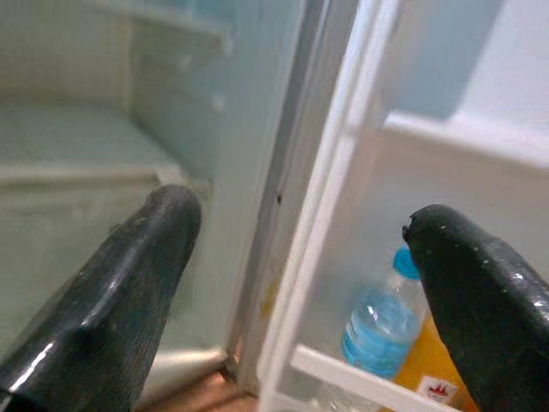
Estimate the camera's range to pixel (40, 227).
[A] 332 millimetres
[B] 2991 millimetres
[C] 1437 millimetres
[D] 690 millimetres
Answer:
A
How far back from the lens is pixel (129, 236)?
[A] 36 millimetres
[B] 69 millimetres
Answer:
B
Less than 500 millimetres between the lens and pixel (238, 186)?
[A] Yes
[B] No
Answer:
A
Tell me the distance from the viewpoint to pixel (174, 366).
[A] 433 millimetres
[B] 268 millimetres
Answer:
A
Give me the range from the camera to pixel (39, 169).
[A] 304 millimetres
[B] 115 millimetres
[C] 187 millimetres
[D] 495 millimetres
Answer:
A
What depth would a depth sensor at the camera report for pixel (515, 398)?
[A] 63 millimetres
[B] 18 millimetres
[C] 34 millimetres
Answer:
A
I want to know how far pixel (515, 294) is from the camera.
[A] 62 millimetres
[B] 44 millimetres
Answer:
A
